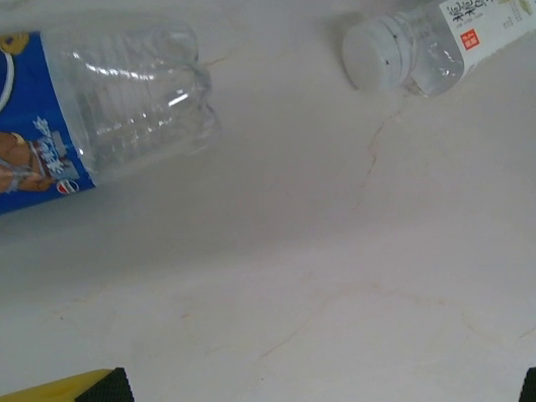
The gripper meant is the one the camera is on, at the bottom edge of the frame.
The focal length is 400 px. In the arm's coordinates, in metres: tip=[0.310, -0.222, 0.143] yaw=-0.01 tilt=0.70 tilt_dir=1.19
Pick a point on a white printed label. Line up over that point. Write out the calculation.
White printed label: at (483, 22)
Spot straight below the gripper: (255, 351)
Error right in the image ≈ 0.118 m
Error up in the image ≈ 0.179 m
Image right, in the arm's axes = (cos(yaw), sin(yaw)) = (cos(-0.01), sin(-0.01)) = (1.000, -0.010)
Image up, in the arm's axes = (-sin(yaw), cos(yaw)) = (0.010, 1.000)
Move = error right × image right + error up × image up = 0.118 × (1.000, -0.010) + 0.179 × (0.010, 1.000) = (0.120, 0.178) m
Target = tip + move = (0.310, -0.222) + (0.120, 0.178) = (0.430, -0.044) m
Length of the move = √(0.120² + 0.178²) = 0.215 m
Lined up to begin with (within 0.02 m)? 0.215 ≥ 0.02, so no
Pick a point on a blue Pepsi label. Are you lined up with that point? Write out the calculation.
Blue Pepsi label: at (37, 169)
Spot straight below the gripper: (255, 351)
Error right in the image ≈ -0.095 m
Error up in the image ≈ 0.076 m
Image right, in the arm's axes = (cos(yaw), sin(yaw)) = (cos(-0.01), sin(-0.01)) = (1.000, -0.010)
Image up, in the arm's axes = (-sin(yaw), cos(yaw)) = (0.010, 1.000)
Move = error right × image right + error up × image up = -0.095 × (1.000, -0.010) + 0.076 × (0.010, 1.000) = (-0.094, 0.077) m
Target = tip + move = (0.310, -0.222) + (-0.094, 0.077) = (0.216, -0.145) m
Length of the move = √((-0.094)² + 0.077²) = 0.122 m
Lined up (within 0.02 m)? 0.122 ≥ 0.02, so no
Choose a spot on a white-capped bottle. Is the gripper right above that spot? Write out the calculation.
White-capped bottle: at (425, 47)
Spot straight below the gripper: (255, 351)
Error right in the image ≈ 0.084 m
Error up in the image ≈ 0.164 m
Image right, in the arm's axes = (cos(yaw), sin(yaw)) = (cos(-0.01), sin(-0.01)) = (1.000, -0.010)
Image up, in the arm's axes = (-sin(yaw), cos(yaw)) = (0.010, 1.000)
Move = error right × image right + error up × image up = 0.084 × (1.000, -0.010) + 0.164 × (0.010, 1.000) = (0.086, 0.163) m
Target = tip + move = (0.310, -0.222) + (0.086, 0.163) = (0.396, -0.059) m
Length of the move = √(0.086² + 0.163²) = 0.184 m
Lined up (within 0.02 m)? 0.184 ≥ 0.02, so no
